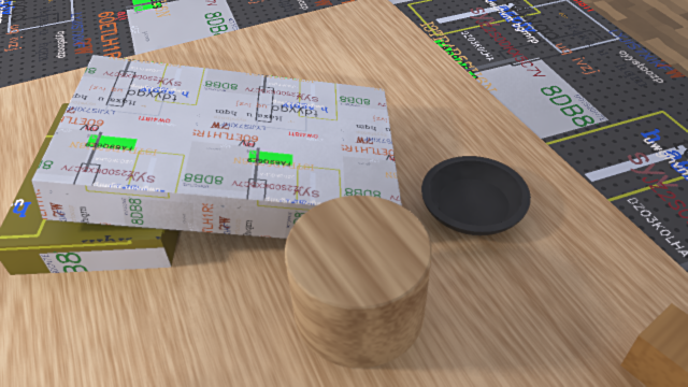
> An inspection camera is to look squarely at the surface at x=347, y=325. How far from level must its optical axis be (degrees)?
about 0 degrees
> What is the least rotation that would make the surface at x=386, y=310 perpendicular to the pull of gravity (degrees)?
about 89 degrees
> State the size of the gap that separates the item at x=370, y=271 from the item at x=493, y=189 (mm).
about 33 millimetres
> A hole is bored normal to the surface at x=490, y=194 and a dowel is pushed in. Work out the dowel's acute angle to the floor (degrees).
about 90 degrees
